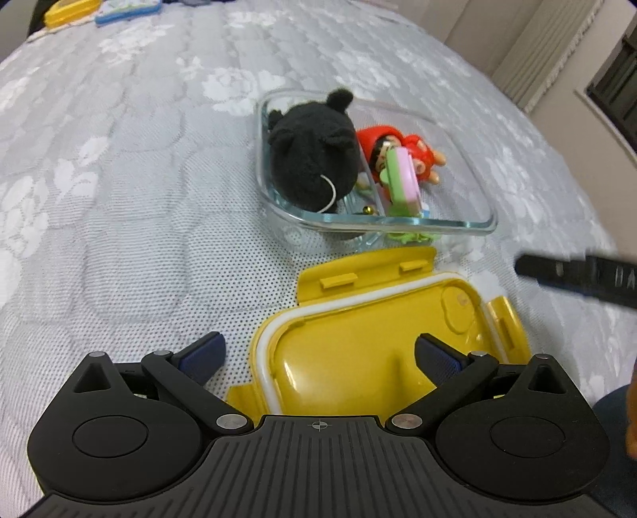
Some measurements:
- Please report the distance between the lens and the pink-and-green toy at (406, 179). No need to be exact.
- Roughly 0.20 meters from the viewpoint.
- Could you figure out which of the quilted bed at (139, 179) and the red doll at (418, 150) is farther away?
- It's the red doll.
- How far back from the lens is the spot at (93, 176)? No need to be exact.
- 0.18 meters from the camera.
